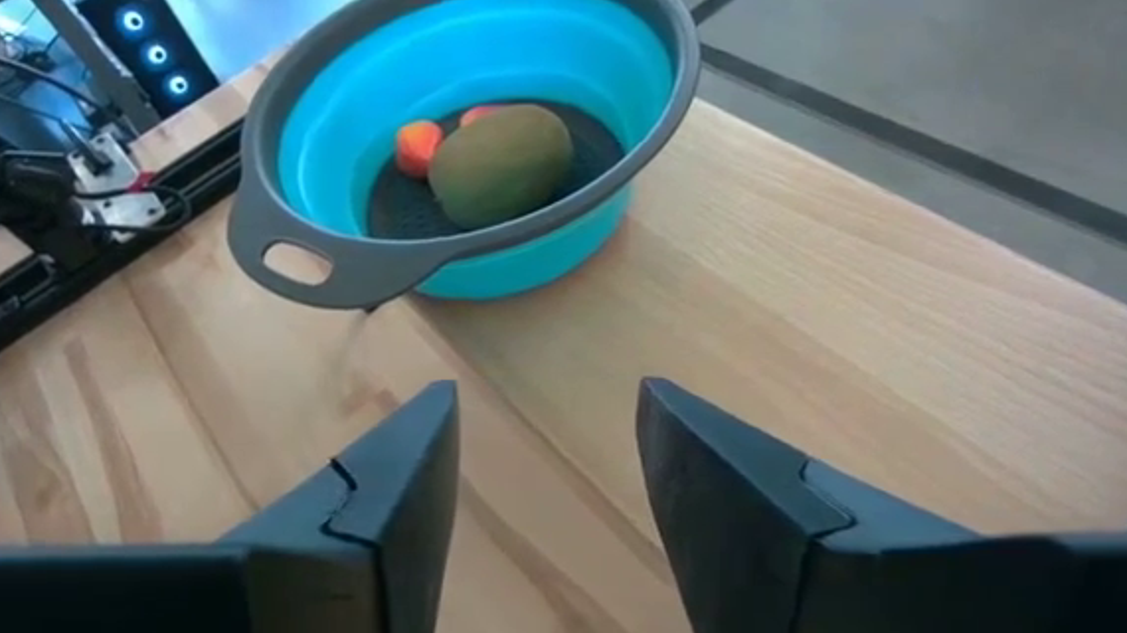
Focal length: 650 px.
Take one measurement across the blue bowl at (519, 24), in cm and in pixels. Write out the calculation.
Physical size ≈ 18.5 cm
Edges: (245, 143), (682, 112)
Apparent size = √((682 − 245)² + (143 − 112)²) = 438 px
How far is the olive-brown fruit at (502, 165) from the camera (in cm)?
29.8
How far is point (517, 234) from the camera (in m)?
0.224
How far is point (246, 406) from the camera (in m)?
0.486
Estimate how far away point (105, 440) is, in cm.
49.5
